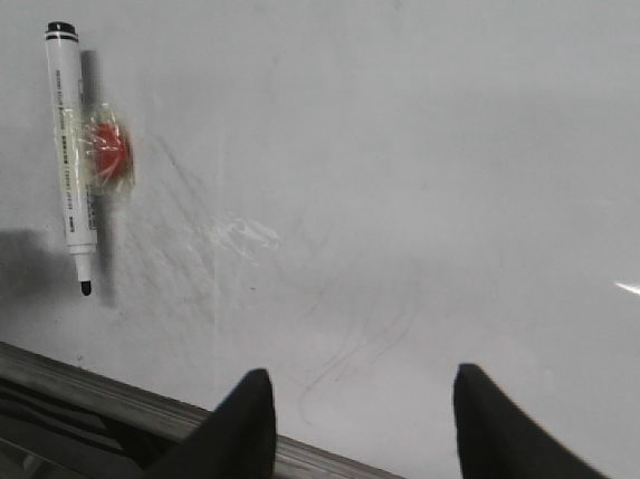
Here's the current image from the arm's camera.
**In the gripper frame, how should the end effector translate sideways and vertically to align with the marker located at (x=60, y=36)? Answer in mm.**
Move the gripper 153 mm left and 77 mm up.

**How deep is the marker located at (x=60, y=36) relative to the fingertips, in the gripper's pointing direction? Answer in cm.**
Estimated 21.0 cm.

